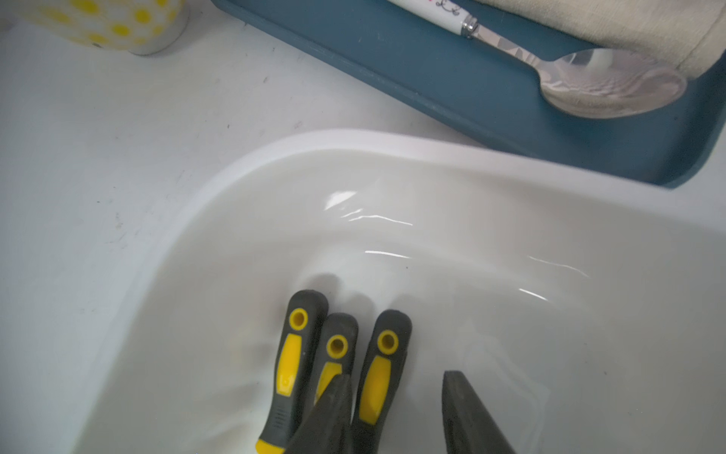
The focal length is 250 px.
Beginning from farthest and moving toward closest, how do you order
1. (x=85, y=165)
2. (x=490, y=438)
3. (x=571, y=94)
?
(x=85, y=165) > (x=571, y=94) > (x=490, y=438)

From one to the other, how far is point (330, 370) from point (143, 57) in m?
0.239

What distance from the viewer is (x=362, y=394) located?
101mm

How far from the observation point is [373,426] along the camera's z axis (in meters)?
0.098

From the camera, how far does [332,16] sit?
16.0 centimetres

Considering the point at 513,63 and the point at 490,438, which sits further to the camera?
the point at 513,63

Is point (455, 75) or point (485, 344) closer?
point (485, 344)

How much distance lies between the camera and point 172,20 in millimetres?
166

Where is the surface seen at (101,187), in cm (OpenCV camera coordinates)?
(-17.5, -2.9, 16.1)

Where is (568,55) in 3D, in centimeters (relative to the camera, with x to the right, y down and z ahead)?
(9.6, -8.5, 12.8)

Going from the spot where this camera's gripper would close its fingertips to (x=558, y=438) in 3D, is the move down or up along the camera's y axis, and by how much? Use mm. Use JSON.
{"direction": "down", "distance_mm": 23}

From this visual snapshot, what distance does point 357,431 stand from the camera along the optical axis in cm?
9.9

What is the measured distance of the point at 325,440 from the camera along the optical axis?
7.0cm

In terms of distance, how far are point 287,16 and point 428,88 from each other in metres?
0.109

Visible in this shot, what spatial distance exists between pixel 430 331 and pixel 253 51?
0.642 feet

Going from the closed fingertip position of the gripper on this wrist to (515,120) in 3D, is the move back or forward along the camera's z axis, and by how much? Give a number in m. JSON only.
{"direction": "forward", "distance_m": 0.034}

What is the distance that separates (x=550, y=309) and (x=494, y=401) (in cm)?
4.3

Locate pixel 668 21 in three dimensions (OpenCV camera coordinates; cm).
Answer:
(12.8, -8.9, 11.1)

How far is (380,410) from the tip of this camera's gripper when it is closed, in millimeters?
14

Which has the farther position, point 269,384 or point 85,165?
point 85,165

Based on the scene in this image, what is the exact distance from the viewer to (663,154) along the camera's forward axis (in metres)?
0.112

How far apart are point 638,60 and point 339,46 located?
151 millimetres

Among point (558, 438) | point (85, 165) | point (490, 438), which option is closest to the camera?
point (490, 438)

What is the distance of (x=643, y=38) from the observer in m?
0.113

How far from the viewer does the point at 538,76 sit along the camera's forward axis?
0.132 m

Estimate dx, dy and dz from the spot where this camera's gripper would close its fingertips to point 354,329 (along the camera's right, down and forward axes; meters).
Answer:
(-0.015, -0.013, 0.015)
